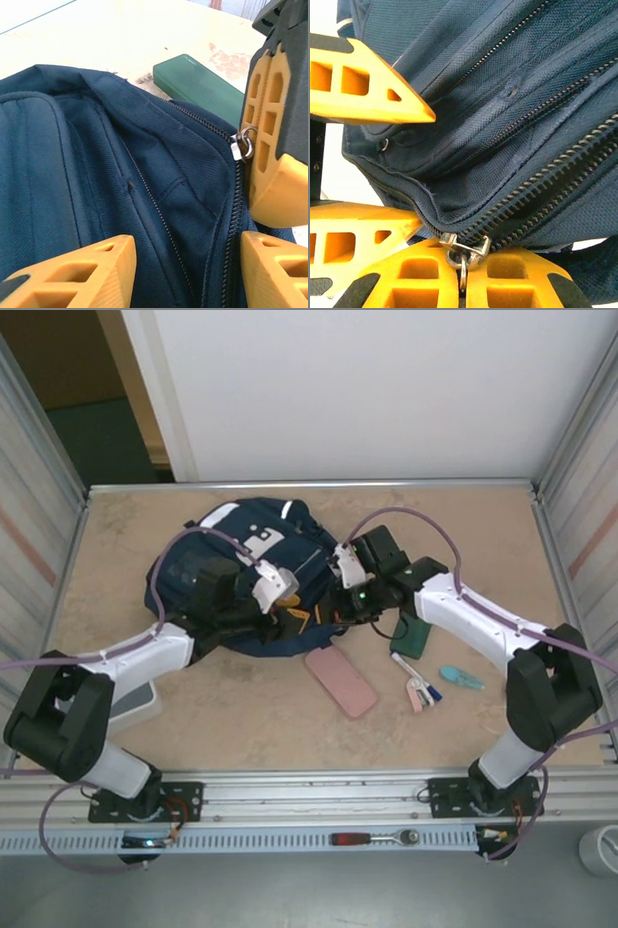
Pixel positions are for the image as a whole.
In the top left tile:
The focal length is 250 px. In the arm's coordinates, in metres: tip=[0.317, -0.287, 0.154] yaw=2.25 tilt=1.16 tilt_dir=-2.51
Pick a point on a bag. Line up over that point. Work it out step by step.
Bag: at (167, 138)
Where the gripper would land: (183, 271)
Error right in the picture ≈ -0.011 m
Error up in the picture ≈ 0.061 m
Picture right, in the arm's axes = (cos(yaw), sin(yaw)) = (cos(2.25), sin(2.25)) = (-0.628, 0.778)
Picture up, in the arm's axes = (-sin(yaw), cos(yaw)) = (-0.778, -0.628)
Move = error right × picture right + error up × picture up = -0.011 × (-0.628, 0.778) + 0.061 × (-0.778, -0.628) = (-0.041, -0.047) m
New position = tip + move = (0.317, -0.287) + (-0.041, -0.047) = (0.276, -0.334) m
Length of the move = √((-0.041)² + (-0.047)²) = 0.062 m
Lined up already (within 0.02 m)? 0.062 ≥ 0.02, so no
